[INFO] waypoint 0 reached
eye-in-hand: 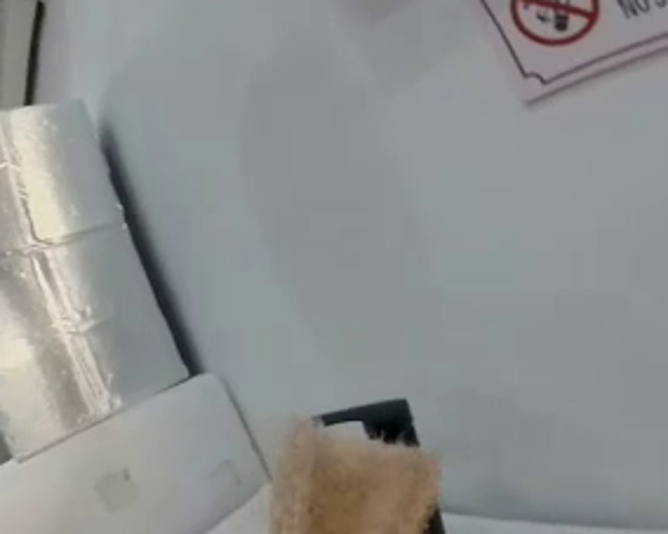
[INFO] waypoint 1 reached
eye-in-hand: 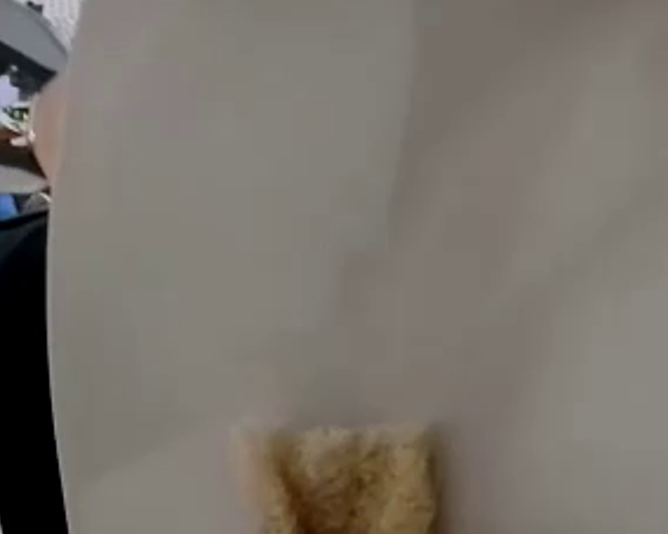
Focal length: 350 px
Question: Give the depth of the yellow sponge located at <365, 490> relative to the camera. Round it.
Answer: about 10 cm

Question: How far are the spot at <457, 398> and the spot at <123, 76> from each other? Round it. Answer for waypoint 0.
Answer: about 83 cm

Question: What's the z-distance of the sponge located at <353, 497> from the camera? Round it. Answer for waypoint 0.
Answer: about 10 cm

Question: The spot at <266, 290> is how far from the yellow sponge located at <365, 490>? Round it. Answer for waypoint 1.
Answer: about 7 cm

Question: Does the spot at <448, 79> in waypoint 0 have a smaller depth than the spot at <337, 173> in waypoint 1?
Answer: no

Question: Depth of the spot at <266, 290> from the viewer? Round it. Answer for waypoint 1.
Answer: about 11 cm

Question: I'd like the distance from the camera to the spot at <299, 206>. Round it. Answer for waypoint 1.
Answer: about 10 cm

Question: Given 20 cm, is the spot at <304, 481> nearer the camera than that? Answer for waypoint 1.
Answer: yes

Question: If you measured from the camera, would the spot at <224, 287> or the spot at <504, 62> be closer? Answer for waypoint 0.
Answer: the spot at <504, 62>

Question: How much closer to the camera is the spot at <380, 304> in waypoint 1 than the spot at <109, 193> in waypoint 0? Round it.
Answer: 57 cm

